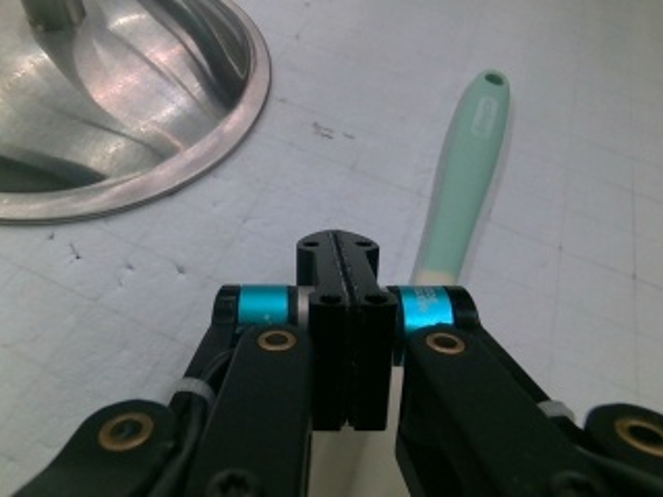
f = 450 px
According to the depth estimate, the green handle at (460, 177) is 16.1 cm from the camera.
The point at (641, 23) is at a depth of 24.6 cm.
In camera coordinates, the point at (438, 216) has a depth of 15.0 cm.
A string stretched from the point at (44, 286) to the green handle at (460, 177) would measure 13.5 cm.
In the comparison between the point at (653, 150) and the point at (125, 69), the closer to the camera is the point at (125, 69).
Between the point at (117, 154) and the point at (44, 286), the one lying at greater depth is the point at (117, 154).
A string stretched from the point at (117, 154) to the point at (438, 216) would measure 10.5 cm.
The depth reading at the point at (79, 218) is 12.5 cm.
